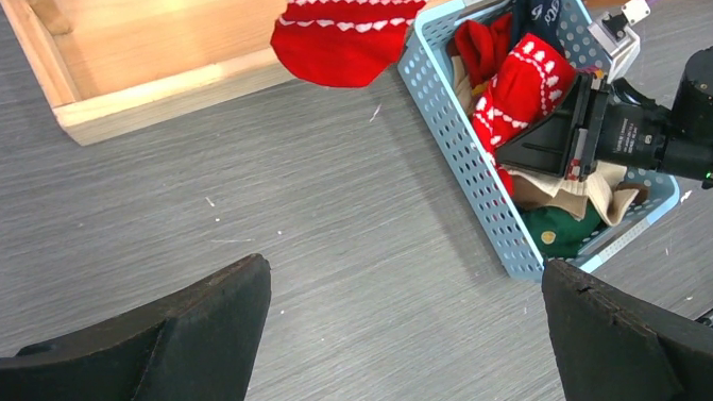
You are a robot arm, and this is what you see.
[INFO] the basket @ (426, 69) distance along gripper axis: 0.302 meters.
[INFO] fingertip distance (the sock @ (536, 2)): 0.418 meters.
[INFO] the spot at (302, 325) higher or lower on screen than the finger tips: Lower.
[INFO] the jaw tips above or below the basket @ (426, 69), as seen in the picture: Below.
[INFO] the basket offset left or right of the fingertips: Right 0.017 meters.
